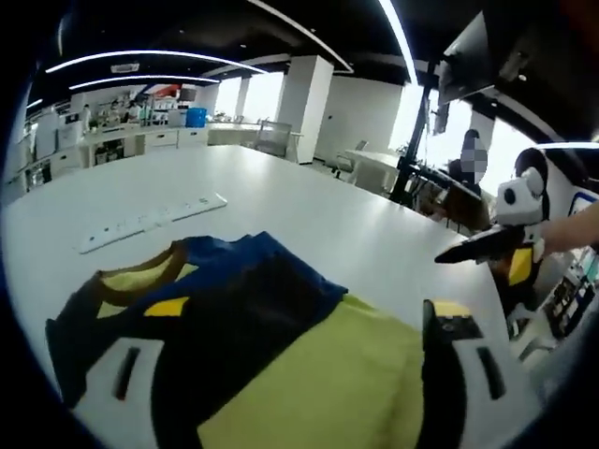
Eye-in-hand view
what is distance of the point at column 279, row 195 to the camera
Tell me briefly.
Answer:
Estimated at 43.3 centimeters.
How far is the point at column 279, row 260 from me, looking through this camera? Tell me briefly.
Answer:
Approximately 23.2 centimeters.
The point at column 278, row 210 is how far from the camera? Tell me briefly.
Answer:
Roughly 36.8 centimeters.
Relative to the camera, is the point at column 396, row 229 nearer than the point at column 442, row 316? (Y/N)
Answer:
N
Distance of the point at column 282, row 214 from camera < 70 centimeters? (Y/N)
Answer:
Y
